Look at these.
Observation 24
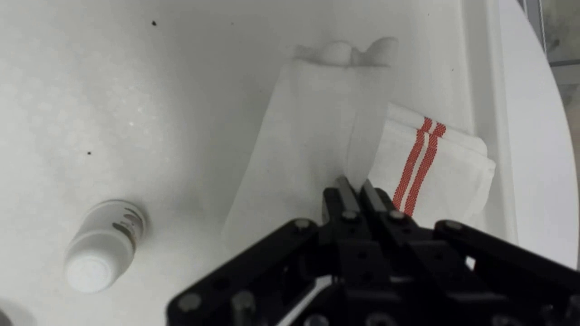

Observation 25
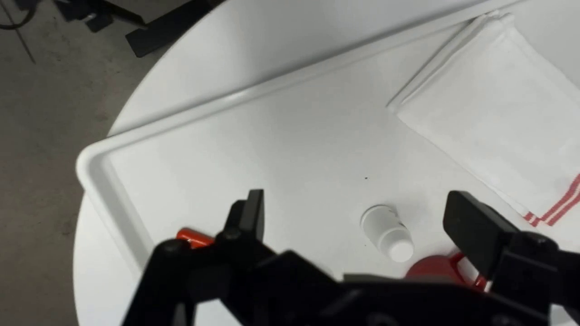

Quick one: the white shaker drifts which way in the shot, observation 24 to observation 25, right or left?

right

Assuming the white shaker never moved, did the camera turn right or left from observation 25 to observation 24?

right

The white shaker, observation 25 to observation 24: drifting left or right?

left

